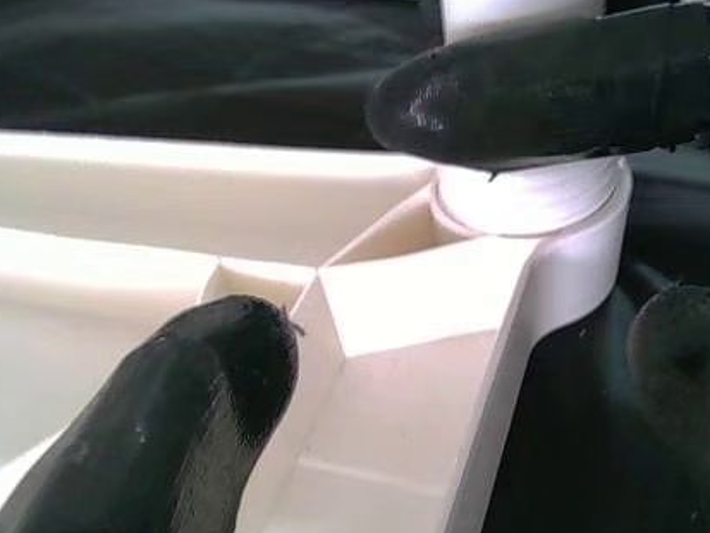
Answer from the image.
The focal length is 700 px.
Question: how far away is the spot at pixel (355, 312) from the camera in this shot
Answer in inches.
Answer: 7.4 in

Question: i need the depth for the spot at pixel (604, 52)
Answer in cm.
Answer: 12.6 cm

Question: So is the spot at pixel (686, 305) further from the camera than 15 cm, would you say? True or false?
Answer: false

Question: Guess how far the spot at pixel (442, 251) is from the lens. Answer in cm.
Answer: 17.6 cm

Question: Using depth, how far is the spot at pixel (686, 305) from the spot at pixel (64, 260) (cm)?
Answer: 19.2 cm

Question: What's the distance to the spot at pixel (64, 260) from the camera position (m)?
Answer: 0.225 m

